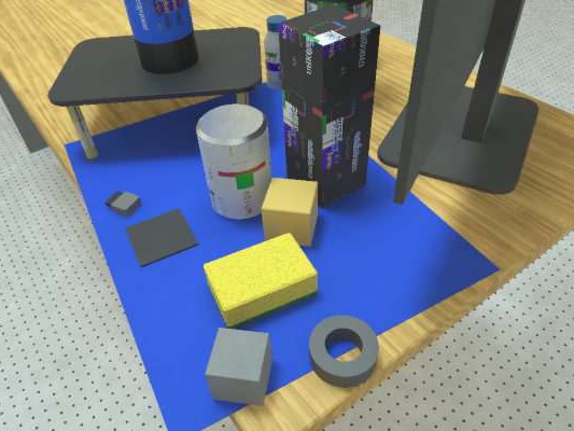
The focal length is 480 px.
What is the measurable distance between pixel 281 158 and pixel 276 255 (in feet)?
0.659

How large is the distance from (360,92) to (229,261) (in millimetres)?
211

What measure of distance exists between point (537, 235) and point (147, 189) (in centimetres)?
45.1

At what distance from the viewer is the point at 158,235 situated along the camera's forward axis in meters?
0.530

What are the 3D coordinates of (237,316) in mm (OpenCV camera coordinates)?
(-45, 91, 430)

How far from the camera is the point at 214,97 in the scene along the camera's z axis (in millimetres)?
748

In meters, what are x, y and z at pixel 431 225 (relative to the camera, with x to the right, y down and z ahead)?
(0.158, 0.011, 0.527)

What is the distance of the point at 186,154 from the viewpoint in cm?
64.1

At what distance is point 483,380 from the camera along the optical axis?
1214 millimetres

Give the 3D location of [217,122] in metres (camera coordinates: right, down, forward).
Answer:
(-0.072, -0.096, 0.493)

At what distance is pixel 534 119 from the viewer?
649 millimetres

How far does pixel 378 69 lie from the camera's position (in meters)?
0.788

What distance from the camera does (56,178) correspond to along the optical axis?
188.9 centimetres

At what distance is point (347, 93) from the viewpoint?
469 millimetres

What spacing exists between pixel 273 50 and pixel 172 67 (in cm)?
17.1

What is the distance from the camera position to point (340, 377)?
1.264 feet
